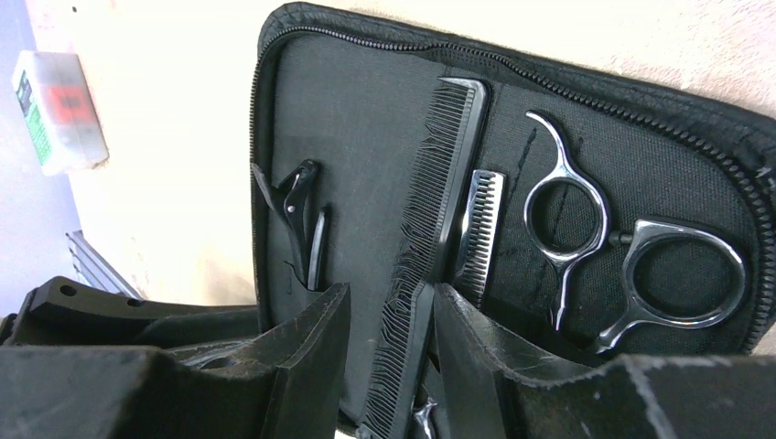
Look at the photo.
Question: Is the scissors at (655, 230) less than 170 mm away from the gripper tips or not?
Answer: yes

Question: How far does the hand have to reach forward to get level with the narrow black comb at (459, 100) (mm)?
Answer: 41

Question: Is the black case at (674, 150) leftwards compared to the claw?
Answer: no

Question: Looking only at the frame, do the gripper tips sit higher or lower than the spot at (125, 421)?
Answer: higher

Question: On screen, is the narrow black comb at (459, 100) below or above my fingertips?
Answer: above

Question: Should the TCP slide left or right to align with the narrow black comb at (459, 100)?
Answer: right

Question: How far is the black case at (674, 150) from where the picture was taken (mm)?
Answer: 103

